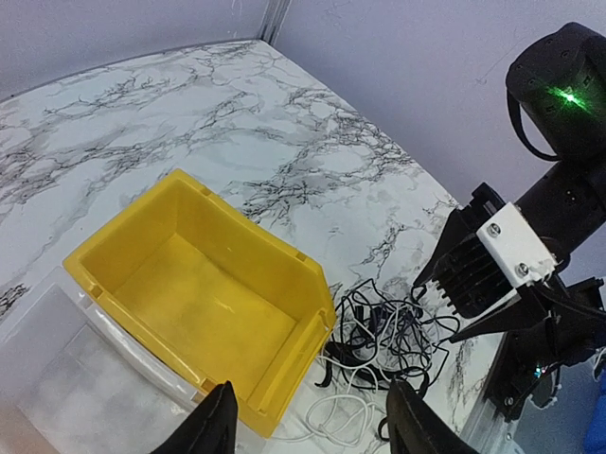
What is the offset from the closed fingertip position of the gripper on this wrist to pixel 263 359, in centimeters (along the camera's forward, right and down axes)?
(16.1, -3.9, 5.4)

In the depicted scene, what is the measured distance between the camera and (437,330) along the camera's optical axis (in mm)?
337

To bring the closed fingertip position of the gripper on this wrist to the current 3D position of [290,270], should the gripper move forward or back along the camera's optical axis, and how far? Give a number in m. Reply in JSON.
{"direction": "forward", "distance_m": 0.148}

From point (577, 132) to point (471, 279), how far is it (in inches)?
3.87

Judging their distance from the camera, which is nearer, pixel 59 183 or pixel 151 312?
pixel 151 312

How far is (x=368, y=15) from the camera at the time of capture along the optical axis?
1.611ft

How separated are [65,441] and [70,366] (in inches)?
2.39

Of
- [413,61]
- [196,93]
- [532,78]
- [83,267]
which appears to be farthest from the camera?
[413,61]

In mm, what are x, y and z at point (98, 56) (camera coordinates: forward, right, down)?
(395, -350, -295)

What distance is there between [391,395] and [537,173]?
1.713 ft

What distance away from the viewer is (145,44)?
1.480ft

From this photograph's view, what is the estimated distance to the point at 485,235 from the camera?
14.2cm

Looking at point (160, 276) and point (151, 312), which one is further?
point (160, 276)

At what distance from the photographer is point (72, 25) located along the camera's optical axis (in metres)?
0.317

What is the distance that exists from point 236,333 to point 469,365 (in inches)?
10.59

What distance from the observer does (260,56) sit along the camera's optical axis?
55.7 cm

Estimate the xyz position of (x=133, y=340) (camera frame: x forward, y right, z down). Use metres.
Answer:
(0.159, -0.101, 0.062)

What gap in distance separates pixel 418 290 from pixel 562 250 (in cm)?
21.6

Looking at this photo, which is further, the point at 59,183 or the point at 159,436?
the point at 59,183

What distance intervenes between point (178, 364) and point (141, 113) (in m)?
0.346

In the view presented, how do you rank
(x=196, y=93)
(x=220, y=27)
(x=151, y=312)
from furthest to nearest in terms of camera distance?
(x=220, y=27), (x=196, y=93), (x=151, y=312)

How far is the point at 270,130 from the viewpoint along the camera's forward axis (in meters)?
0.429

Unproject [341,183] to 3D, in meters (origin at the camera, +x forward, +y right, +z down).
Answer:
(0.416, 0.043, -0.065)

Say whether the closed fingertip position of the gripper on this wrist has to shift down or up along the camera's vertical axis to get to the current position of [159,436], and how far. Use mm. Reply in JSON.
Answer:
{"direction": "down", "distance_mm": 99}

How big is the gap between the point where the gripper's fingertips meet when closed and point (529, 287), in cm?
13.4

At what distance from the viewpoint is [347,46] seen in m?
0.556

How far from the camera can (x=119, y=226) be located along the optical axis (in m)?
0.194
